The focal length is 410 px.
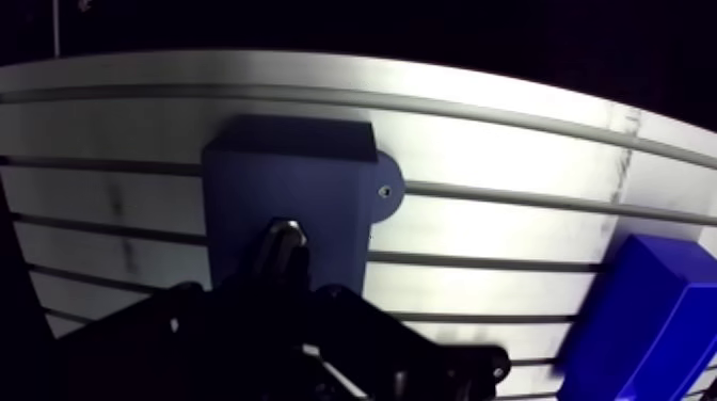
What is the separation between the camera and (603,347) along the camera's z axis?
26.3 cm

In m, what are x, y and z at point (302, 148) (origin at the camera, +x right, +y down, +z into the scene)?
(-0.022, -0.027, 0.173)

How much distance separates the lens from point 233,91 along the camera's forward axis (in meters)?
0.223

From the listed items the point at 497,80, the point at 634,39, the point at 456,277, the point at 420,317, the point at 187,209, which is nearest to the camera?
the point at 497,80

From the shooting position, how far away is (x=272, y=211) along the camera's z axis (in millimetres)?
174

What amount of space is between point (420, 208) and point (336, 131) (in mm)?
79

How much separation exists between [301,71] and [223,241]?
101 mm

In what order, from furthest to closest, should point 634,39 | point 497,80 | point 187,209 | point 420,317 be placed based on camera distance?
point 634,39, point 420,317, point 187,209, point 497,80

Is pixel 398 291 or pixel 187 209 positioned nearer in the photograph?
pixel 187 209

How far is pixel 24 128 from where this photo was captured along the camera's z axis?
8.75 inches

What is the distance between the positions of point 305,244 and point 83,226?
0.201 m

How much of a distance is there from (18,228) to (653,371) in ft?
1.907

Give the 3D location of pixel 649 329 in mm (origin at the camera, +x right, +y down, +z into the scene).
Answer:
(199, 79, 215)

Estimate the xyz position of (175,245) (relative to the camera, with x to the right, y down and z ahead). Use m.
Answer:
(-0.124, 0.024, 0.264)

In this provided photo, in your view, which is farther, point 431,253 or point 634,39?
point 634,39

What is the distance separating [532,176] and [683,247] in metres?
0.156

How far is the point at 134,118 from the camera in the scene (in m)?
0.224

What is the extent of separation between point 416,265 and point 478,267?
44 millimetres

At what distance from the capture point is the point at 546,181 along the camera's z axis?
0.241 m

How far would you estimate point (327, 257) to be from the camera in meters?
0.183

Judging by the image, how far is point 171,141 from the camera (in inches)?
9.09

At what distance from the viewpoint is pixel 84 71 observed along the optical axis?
20.8 cm

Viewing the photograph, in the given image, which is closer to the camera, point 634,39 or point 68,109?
point 68,109
